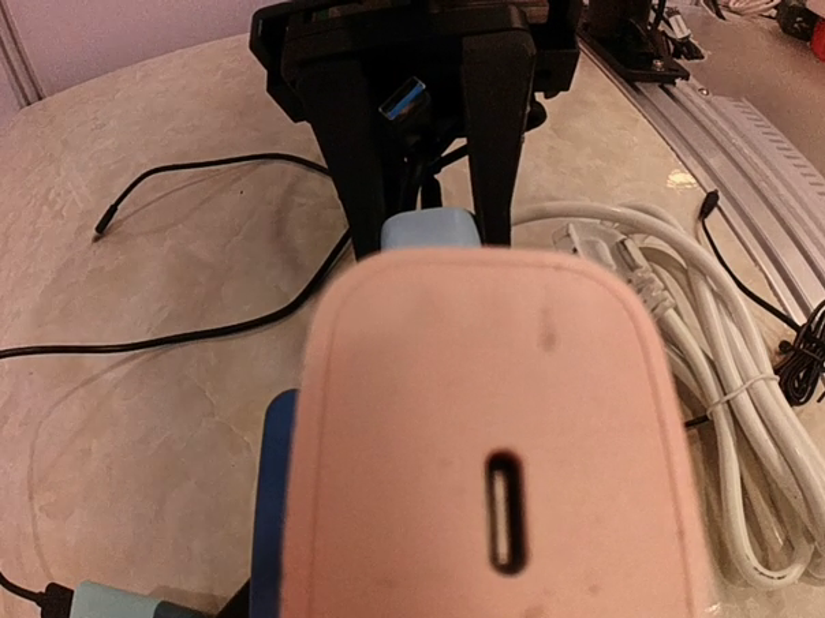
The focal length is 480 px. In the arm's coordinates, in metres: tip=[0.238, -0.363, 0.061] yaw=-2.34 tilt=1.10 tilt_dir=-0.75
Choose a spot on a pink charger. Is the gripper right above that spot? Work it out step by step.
Pink charger: pixel (493, 490)
Spot straight below the gripper: (444, 566)
Error right in the picture ≈ 0.008 m
Error up in the picture ≈ -0.002 m
Picture right, in the arm's axes = (cos(yaw), sin(yaw)) = (cos(-2.34), sin(-2.34)) = (-0.696, -0.718)
Picture up, in the arm's axes = (-sin(yaw), cos(yaw)) = (0.718, -0.696)
Move = error right × picture right + error up × picture up = 0.008 × (-0.696, -0.718) + (-0.002) × (0.718, -0.696) = (-0.007, -0.004) m
New position = tip + move = (0.238, -0.363) + (-0.007, -0.004) = (0.231, -0.367) m
Distance to move = √((-0.007)² + (-0.004)²) = 0.008 m
Lined up (within 0.02 m)? 0.008 < 0.02, so yes
